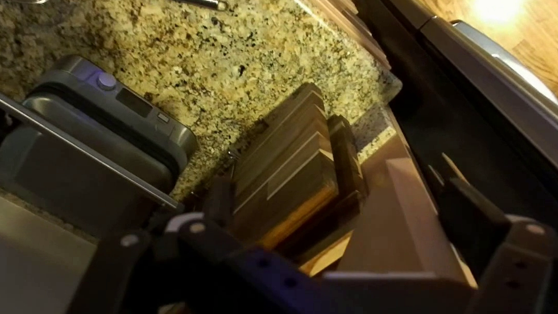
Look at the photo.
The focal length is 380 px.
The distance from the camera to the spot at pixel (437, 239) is 14.0 centimetres.
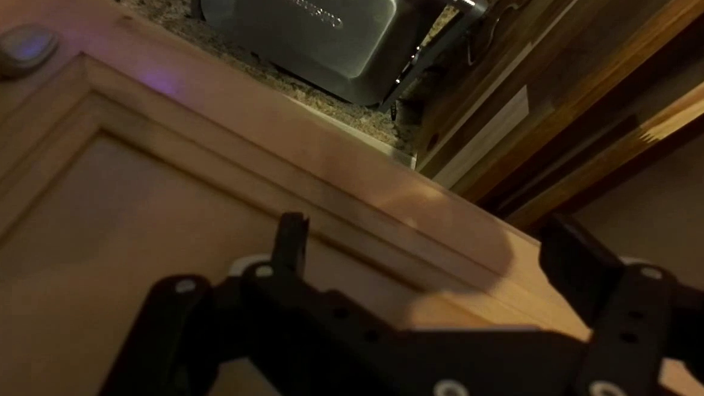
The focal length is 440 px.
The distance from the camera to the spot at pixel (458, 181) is 49.2 centimetres.
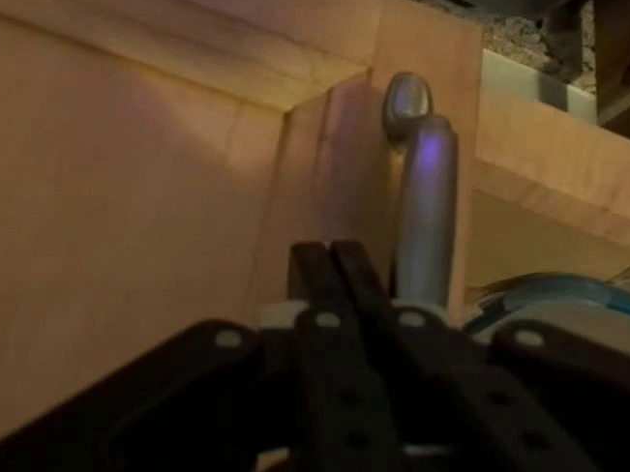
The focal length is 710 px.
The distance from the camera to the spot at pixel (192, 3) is 20.2 centimetres.
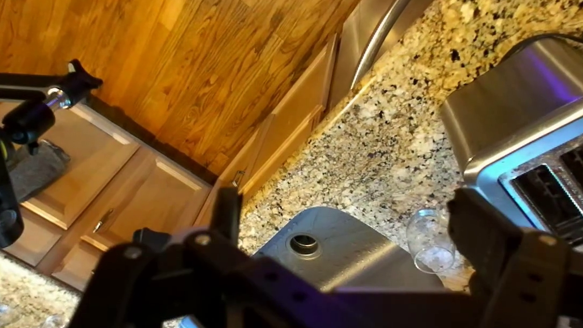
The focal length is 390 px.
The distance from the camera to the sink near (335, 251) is 124.3 centimetres.
